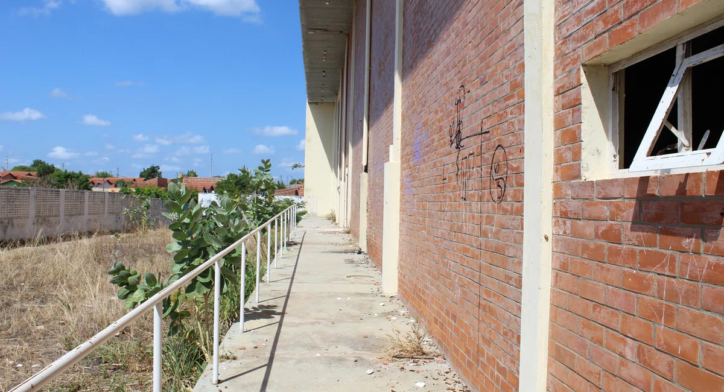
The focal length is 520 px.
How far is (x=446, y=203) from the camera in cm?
480

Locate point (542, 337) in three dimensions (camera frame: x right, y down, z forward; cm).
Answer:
(93, 73, 267)

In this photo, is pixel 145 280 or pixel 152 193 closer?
pixel 145 280

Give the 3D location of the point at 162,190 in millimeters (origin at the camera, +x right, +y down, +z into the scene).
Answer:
(-20275, -583, 52875)

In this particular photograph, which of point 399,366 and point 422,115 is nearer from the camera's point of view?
point 399,366

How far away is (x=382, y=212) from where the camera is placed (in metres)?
9.29

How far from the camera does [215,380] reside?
13.2ft

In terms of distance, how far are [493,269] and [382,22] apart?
8.09 metres

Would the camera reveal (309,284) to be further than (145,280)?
Yes

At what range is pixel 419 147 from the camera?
20.1 ft

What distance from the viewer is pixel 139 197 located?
81.1 feet

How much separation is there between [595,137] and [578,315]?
2.67ft

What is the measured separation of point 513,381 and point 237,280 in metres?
3.19

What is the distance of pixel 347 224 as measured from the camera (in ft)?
65.0

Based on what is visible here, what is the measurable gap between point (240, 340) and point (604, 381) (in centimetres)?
379

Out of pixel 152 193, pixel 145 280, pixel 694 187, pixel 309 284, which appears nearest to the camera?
pixel 694 187

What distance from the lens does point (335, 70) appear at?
88.8 ft

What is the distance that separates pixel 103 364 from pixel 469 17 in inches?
180

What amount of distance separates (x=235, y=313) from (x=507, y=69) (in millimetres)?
4659

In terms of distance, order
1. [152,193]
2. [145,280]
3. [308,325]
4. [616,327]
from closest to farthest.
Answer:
[616,327] < [145,280] < [308,325] < [152,193]

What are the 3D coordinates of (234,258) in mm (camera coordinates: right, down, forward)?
(-1291, 632, 5262)

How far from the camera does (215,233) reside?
17.8ft

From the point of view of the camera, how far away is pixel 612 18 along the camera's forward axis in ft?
7.19
